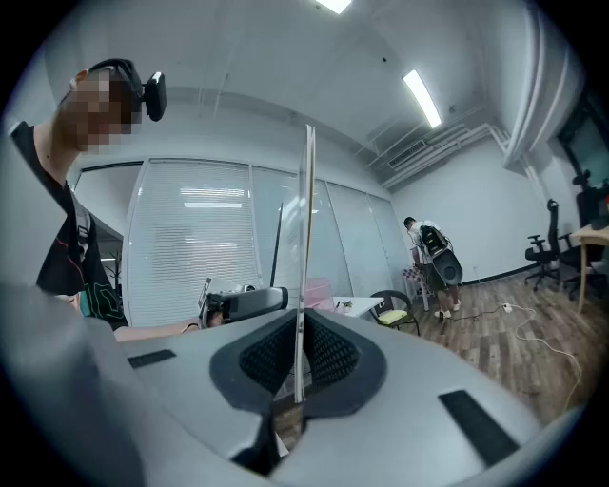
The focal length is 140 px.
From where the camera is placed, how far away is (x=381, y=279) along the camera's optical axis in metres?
2.046

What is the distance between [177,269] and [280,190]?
4.029 feet

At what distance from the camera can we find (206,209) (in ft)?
3.548

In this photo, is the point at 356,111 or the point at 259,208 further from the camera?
the point at 356,111

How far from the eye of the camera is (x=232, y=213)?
47.15 inches

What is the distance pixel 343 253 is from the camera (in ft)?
5.818

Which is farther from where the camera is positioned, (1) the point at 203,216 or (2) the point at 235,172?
(2) the point at 235,172

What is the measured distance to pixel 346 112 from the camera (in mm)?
1782

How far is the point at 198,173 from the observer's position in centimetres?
111.5

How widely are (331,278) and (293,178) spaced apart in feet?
4.174

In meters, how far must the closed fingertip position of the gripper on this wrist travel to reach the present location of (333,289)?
1.538

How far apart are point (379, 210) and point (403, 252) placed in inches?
42.45

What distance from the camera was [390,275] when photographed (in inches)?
87.43

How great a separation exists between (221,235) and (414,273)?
284.2cm

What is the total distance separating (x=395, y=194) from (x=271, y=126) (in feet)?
10.069

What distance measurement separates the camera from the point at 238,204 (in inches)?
49.19

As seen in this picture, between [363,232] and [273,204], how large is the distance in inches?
55.63

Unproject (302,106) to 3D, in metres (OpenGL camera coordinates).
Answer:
(-0.053, 1.924, -1.618)

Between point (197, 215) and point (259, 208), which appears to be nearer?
point (197, 215)

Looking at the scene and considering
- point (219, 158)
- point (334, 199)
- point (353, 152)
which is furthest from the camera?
point (353, 152)

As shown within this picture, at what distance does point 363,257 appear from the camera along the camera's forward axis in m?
1.965

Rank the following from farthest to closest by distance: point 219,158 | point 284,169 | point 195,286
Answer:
point 284,169 > point 219,158 > point 195,286

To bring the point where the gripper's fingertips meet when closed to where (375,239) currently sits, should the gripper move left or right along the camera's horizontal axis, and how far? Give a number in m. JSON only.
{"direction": "right", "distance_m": 1.166}

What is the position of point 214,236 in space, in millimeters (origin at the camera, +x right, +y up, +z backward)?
(-747, 31, -1065)

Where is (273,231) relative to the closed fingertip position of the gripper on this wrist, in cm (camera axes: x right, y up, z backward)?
(-30.2, 13.5, -125.1)

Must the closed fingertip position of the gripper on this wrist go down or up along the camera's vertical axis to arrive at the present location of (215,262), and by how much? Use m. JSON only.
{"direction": "down", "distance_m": 0.126}

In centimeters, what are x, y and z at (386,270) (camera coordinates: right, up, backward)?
(134.8, -50.8, -218.9)
